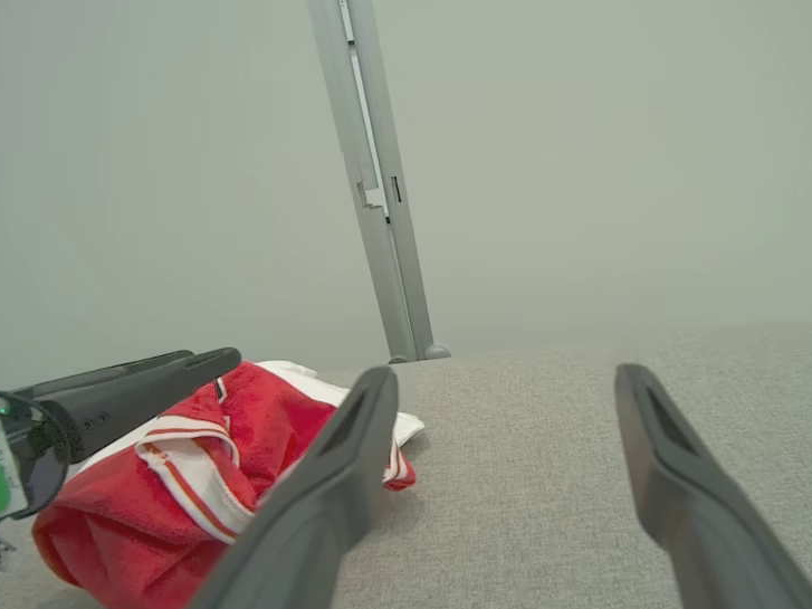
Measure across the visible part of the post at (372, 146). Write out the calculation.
Real size ≈ 7.7 cm
Edge pixels: (341, 153), (397, 141)
Size in the image = √((397 - 341)² + (153 - 141)²) = 57 px
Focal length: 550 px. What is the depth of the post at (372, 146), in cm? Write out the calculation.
Depth = focal length · real size / size in the image = 550 · 7.7 / 57 = 74.3 cm
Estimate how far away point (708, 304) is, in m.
0.839
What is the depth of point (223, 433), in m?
0.272
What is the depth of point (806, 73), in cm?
71.2
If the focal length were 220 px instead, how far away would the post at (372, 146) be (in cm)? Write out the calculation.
Depth = focal length · real size / size in the image = 220 · 7.7 / 57 = 29.7 cm
